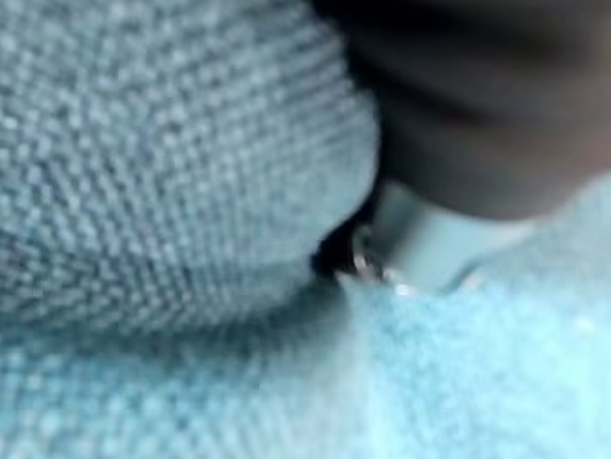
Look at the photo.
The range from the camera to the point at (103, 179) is 0.06 m.
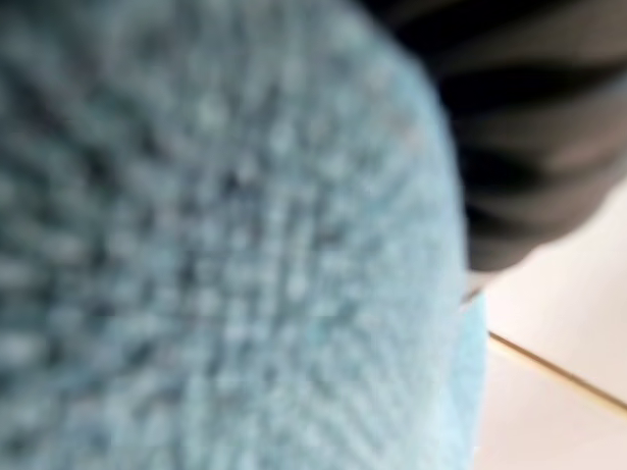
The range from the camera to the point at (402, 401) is 0.07 m.
